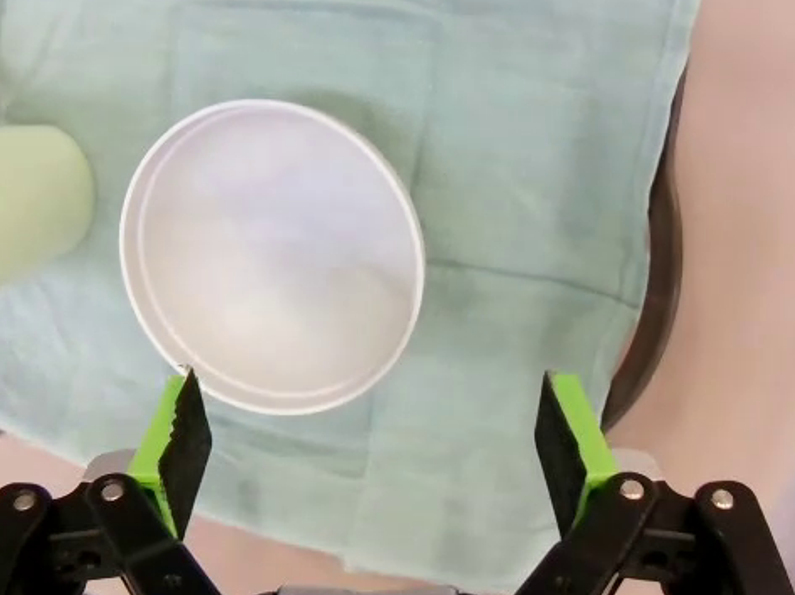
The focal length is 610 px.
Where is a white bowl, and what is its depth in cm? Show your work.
Location: (273, 246)
Edges: (121, 258), (422, 258)
Size in pixels = 422 - 121 = 301 px
Physical size ≈ 11.3 cm
Depth = focal length × physical size / size in pixels = 610 × 11.3 / 301 = 22.9 cm
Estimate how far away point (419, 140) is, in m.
0.236
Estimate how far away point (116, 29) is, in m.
0.256
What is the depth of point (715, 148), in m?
0.216
